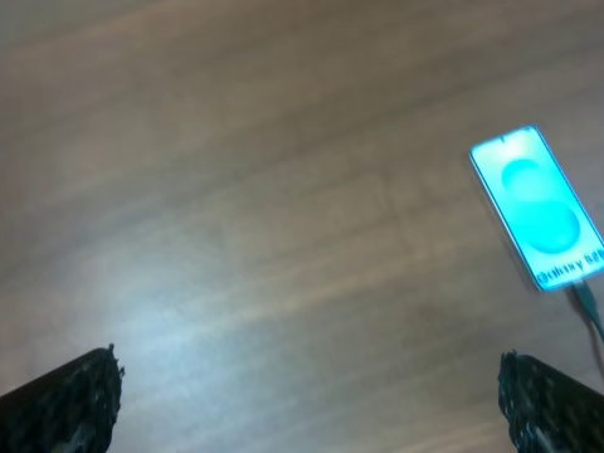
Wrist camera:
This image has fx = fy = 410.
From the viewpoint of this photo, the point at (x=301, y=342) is 36.3 cm away.
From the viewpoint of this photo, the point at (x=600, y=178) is 36.7 cm away.
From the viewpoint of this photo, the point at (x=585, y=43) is 40.2 cm away.
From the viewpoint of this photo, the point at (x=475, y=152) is 38.0 cm away.
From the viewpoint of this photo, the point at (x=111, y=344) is 38.2 cm away.
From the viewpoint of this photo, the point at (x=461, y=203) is 37.6 cm away.
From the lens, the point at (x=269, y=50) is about 44.2 cm away.
